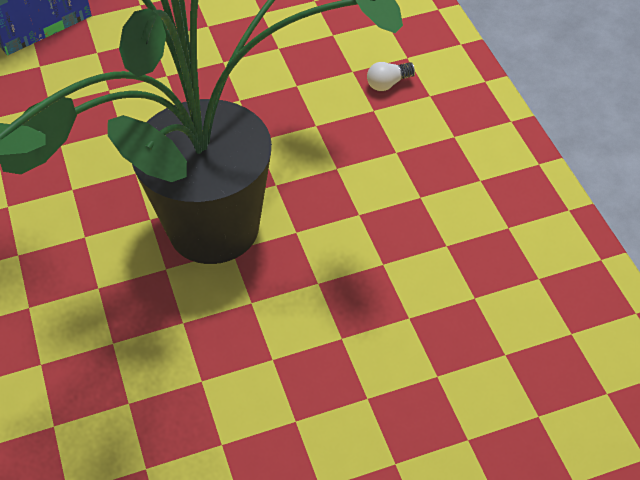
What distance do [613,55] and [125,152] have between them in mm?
1306

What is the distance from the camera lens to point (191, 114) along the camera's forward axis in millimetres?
639

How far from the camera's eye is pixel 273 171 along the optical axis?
0.77 meters

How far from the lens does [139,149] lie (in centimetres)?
59.9

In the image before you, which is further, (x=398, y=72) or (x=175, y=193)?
(x=398, y=72)

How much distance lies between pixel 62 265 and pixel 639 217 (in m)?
1.02

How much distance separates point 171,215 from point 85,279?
8.8 centimetres

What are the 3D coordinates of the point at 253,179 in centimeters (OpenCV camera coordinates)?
(-4.1, -3.8, 65.1)

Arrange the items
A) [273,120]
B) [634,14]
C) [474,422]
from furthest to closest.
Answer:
[634,14] > [273,120] > [474,422]

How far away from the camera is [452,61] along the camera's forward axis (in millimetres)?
834

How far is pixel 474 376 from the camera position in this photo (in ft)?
2.15

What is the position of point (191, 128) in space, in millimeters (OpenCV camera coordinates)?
(-79, -69, 645)

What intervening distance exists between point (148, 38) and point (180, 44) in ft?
0.27

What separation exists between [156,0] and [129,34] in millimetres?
421

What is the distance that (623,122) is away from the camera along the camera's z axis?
163.3 centimetres

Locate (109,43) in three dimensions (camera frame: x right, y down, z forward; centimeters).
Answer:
(-17.2, -16.1, 85.6)

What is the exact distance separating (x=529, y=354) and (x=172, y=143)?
260mm

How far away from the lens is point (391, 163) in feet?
2.52

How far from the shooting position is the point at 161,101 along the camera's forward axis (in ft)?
1.99

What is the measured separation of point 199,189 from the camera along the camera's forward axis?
64.7cm

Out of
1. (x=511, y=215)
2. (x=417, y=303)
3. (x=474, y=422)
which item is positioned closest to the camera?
(x=474, y=422)

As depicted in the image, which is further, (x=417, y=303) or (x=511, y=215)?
(x=511, y=215)
